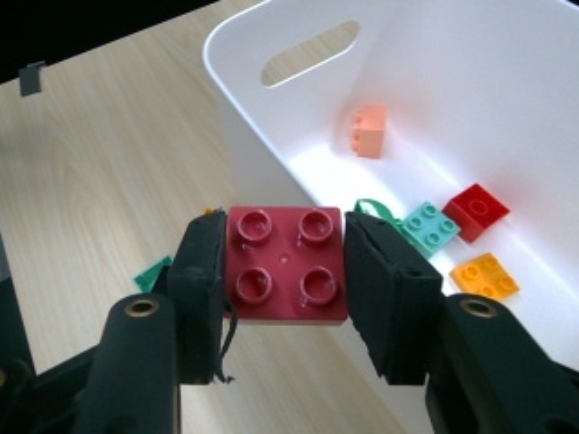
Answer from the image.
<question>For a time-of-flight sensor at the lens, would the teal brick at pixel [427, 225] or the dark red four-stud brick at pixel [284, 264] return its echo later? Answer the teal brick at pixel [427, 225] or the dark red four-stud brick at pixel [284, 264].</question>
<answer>the teal brick</answer>
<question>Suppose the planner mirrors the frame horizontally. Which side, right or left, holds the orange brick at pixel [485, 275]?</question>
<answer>left</answer>
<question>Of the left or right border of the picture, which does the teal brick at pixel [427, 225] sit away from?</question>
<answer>left</answer>
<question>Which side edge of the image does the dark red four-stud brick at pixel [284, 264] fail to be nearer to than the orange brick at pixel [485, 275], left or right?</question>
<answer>right</answer>
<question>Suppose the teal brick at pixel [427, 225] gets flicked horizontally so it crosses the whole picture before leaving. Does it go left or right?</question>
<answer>left</answer>
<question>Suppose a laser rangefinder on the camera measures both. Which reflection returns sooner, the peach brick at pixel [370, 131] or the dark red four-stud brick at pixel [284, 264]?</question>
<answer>the dark red four-stud brick</answer>
